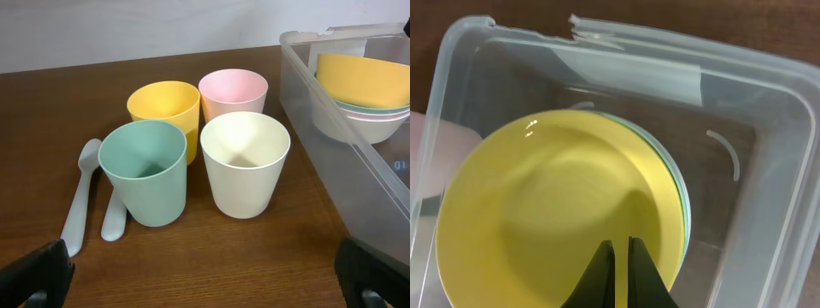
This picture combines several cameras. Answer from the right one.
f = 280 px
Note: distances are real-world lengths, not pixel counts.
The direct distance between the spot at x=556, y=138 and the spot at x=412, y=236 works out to 10.9 cm.
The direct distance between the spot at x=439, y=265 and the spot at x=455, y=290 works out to 1.4 cm.
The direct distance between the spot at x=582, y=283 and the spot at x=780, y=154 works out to 16.6 cm.
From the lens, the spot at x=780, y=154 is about 18.0 cm away.
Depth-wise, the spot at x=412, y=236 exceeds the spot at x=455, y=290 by 3.2 cm.
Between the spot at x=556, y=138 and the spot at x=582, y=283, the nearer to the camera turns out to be the spot at x=582, y=283.
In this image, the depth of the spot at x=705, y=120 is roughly 19.6 cm.
